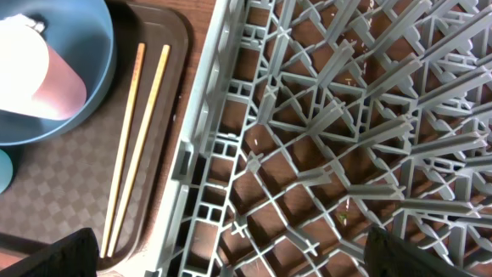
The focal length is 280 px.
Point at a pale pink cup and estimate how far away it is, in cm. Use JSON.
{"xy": [19, 80], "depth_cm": 22.7}
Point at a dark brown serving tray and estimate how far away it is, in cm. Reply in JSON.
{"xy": [52, 203], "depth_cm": 30.0}
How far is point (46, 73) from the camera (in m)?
0.228
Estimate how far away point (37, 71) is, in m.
0.228
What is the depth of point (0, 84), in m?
0.228
